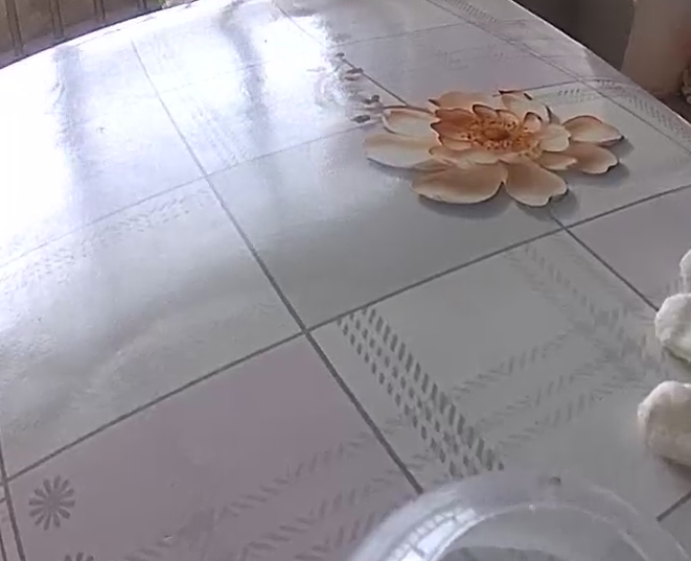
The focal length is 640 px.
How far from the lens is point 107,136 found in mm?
290

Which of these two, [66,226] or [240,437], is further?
[66,226]

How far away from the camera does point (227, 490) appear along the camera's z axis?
0.148 metres

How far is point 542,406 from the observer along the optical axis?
160 mm

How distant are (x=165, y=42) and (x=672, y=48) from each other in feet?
4.268

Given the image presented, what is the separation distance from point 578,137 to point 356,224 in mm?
115

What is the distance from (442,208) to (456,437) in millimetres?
97

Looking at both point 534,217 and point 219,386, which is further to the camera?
point 534,217

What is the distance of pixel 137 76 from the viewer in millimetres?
341

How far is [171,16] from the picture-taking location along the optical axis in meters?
0.408

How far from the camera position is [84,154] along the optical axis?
280mm

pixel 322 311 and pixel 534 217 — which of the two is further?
pixel 534 217

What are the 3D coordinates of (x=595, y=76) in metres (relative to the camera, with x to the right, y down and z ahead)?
(0.128, -0.117, 0.325)

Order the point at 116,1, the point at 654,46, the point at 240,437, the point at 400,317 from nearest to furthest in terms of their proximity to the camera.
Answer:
the point at 240,437 < the point at 400,317 < the point at 654,46 < the point at 116,1

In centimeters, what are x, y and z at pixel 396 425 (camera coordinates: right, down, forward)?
(1.3, 3.6, 15.9)

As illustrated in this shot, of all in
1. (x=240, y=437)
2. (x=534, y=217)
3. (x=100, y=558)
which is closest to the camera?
(x=100, y=558)

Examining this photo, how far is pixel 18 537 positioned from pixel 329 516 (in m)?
0.084

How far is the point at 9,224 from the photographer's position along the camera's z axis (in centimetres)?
24.6

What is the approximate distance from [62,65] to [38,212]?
0.173 metres

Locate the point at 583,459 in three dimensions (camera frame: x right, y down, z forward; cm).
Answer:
(5.8, 4.4, 14.6)

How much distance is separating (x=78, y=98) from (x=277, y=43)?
115 millimetres

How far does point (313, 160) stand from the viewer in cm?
25.6

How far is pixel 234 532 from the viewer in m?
0.140
